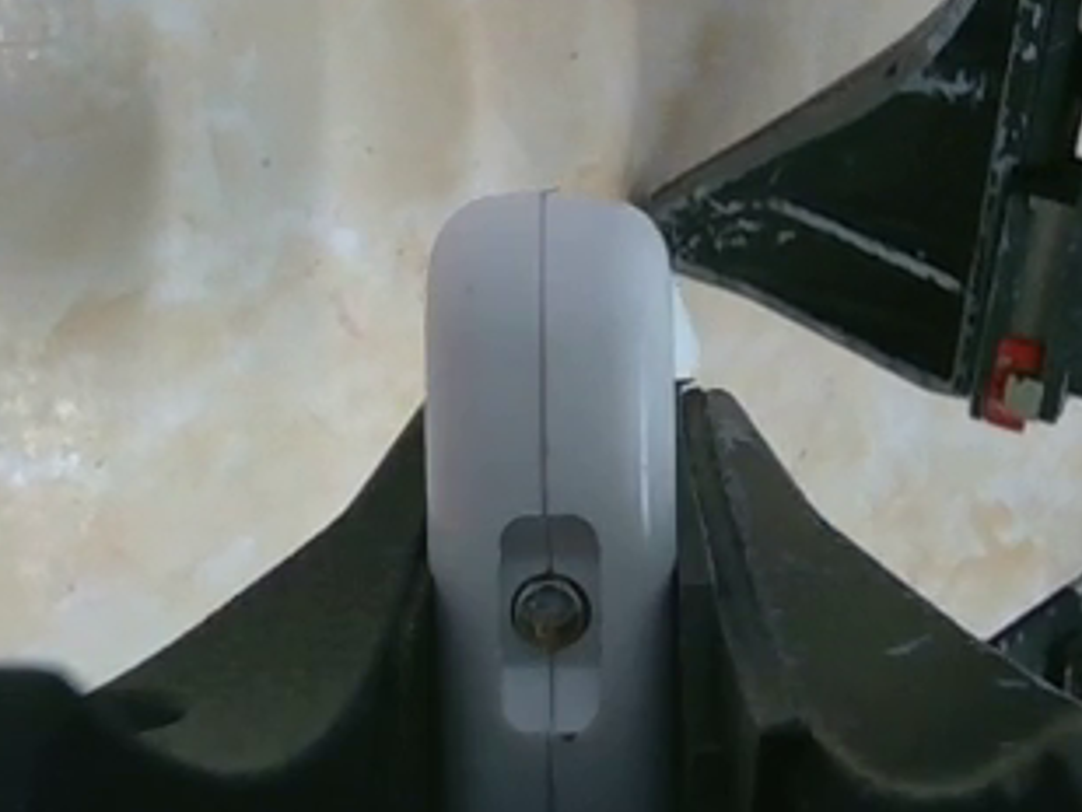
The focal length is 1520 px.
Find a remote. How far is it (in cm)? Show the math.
Position in the image: (551, 509)
Endpoints: (432, 579), (674, 583)
Apparent size = sqrt((674 - 432)^2 + (583 - 579)^2) = 242 px
True size: about 1.6 cm
Distance from the camera = focal length * true size / apparent size = 1520 * 1.6 / 242 = 10.0 cm
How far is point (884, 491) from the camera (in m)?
0.433
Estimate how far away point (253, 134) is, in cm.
26.6
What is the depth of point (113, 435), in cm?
25.7
